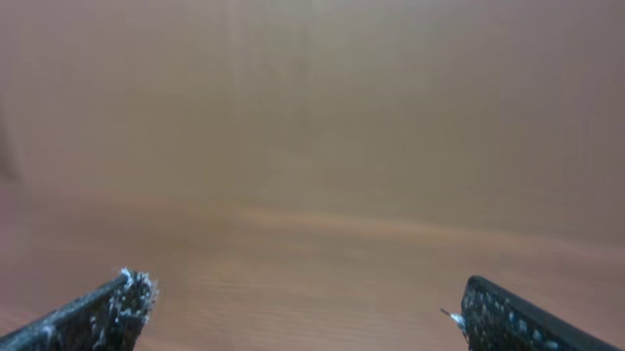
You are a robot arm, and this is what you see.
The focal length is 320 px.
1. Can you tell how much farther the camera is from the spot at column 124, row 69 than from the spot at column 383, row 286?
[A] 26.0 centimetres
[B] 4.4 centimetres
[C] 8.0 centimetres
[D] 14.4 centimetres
A
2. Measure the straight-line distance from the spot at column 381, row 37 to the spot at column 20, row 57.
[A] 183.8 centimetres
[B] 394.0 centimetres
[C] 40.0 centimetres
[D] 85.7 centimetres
D
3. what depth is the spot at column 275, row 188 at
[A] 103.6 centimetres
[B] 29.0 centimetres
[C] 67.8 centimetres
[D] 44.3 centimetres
C
